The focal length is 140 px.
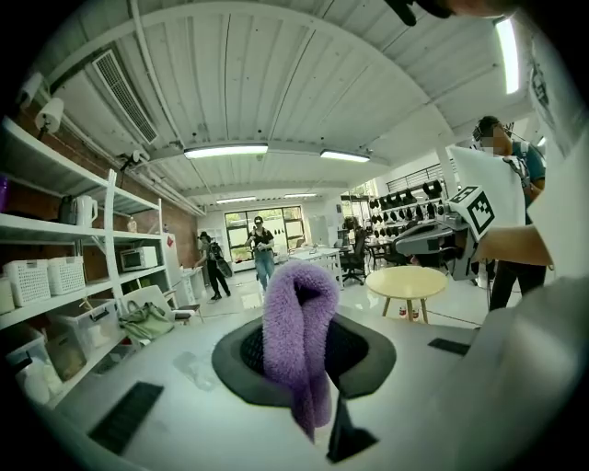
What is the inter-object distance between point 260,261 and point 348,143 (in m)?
2.98

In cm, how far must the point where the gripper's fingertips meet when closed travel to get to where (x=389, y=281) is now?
105.8

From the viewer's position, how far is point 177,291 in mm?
1763

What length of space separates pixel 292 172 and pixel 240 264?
3.93 m

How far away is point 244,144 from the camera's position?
1.67 metres

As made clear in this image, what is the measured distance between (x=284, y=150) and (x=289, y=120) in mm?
545

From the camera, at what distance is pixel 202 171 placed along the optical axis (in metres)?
2.61

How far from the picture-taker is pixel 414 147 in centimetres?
248.3

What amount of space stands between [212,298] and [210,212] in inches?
135.25

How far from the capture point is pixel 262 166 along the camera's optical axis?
3034 millimetres

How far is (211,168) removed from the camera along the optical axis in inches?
102.20

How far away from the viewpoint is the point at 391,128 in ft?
6.32

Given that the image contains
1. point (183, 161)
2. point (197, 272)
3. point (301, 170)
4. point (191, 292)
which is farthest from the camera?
point (301, 170)

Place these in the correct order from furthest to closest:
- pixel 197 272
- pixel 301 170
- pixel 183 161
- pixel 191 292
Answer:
pixel 301 170 > pixel 197 272 > pixel 191 292 > pixel 183 161

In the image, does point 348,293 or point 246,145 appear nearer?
point 246,145

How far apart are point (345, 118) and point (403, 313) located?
268.8 cm

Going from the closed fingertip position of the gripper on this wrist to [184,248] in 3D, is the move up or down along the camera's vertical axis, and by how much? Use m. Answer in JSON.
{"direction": "down", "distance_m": 0.346}

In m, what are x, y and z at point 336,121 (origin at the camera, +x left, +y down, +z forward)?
(-0.635, -1.858, 1.859)

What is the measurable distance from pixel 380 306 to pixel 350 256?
4.047 ft

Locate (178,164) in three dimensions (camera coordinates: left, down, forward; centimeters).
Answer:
(232.7, -138.8, 203.8)

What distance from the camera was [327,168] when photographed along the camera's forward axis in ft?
12.04

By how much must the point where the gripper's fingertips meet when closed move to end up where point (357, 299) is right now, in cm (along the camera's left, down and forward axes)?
(-94.8, 97.3, 189.1)

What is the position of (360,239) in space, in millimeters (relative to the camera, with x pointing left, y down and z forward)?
(-1290, 92, 2714)

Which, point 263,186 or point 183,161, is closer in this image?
point 183,161

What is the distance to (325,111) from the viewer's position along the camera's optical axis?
5.358 feet

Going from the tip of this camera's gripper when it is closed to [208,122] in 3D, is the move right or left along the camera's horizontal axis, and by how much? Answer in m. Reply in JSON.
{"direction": "left", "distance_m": 1.245}

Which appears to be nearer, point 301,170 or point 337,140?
point 337,140
